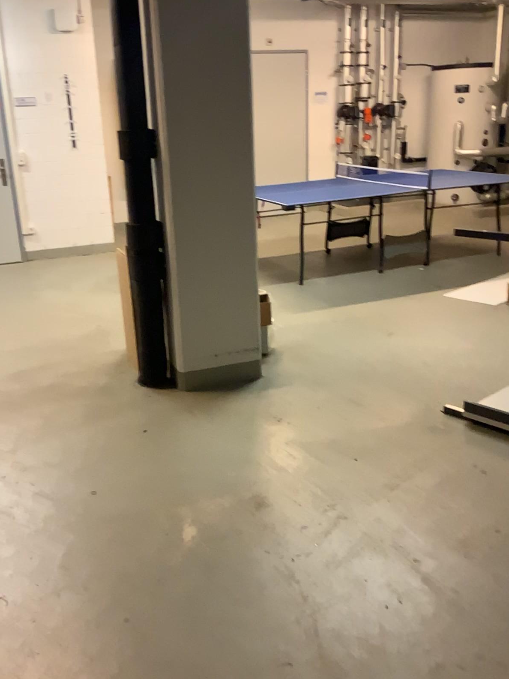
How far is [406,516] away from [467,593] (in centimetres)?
45

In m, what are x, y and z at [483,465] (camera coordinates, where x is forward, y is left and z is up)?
(3.03, -1.00, -0.55)

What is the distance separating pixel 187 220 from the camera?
11.9 feet

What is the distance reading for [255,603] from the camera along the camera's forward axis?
86.9 inches

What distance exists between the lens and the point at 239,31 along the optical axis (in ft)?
11.2

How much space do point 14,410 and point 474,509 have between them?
2388mm

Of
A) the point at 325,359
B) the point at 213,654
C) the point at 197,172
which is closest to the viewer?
the point at 213,654

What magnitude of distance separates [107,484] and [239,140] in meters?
1.87

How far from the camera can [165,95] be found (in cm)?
338

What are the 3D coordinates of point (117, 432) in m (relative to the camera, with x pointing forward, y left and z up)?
(3.40, 0.68, -0.46)

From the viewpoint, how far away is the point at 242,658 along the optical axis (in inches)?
78.2

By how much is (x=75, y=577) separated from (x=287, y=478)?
3.26 ft

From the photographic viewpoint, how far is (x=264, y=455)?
3145 millimetres

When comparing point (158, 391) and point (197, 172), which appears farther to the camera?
point (158, 391)

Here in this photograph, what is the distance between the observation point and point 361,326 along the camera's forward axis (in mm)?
4997

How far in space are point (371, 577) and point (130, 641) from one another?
82cm

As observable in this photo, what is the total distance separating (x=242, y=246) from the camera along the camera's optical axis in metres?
3.77

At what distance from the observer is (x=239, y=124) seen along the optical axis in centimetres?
356

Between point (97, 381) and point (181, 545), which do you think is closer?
point (181, 545)

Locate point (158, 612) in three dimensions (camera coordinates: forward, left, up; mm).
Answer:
(2170, 303, -867)

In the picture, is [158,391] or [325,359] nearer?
[158,391]

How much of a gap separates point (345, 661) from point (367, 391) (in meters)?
2.00

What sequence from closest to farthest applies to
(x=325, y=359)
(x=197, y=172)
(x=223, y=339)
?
(x=197, y=172) < (x=223, y=339) < (x=325, y=359)
